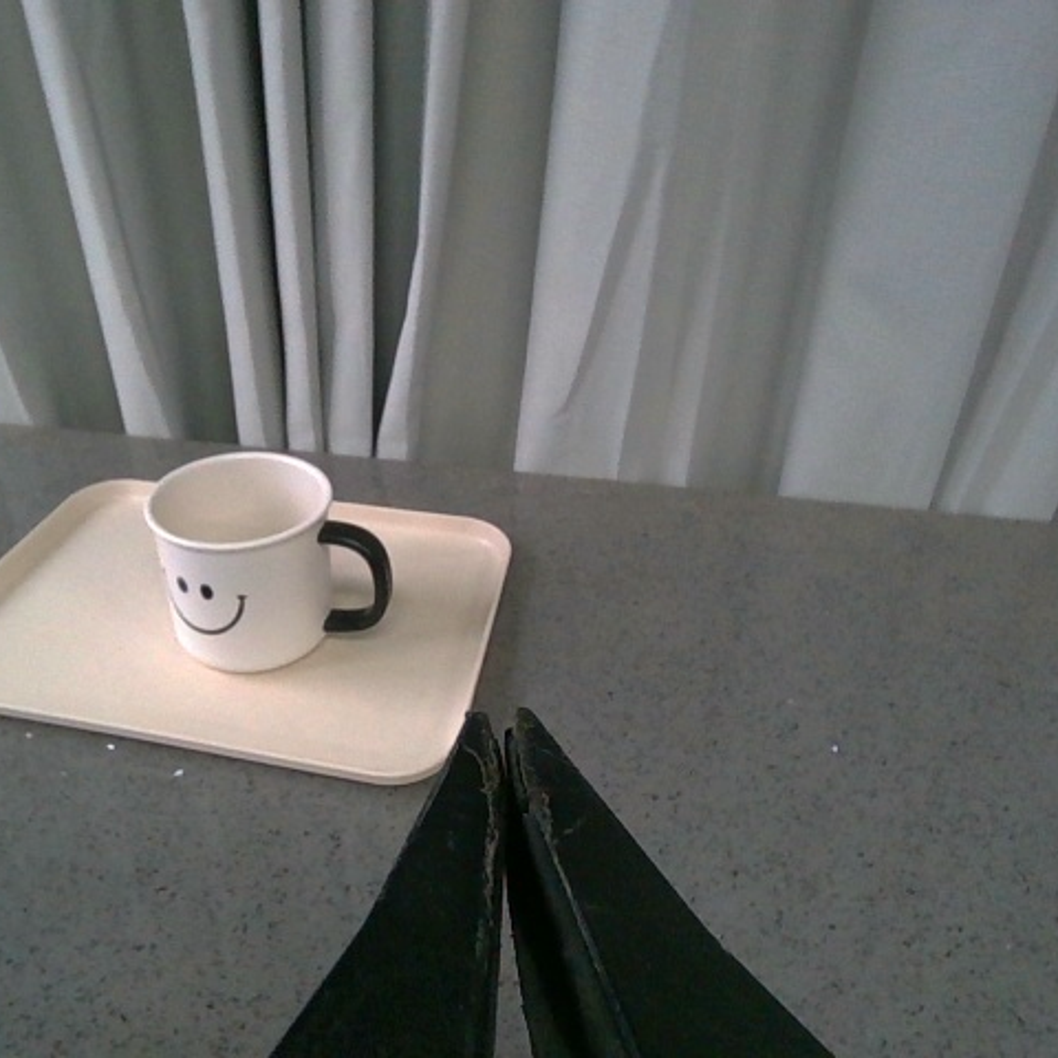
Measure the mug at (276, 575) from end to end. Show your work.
True size ≈ 11.7 cm
Edge pixels: (246, 453), (297, 658)
Size in the image = √((297 − 246)² + (658 − 453)²) = 211 px
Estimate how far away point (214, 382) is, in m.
0.70
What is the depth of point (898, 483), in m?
0.60
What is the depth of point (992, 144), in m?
0.46
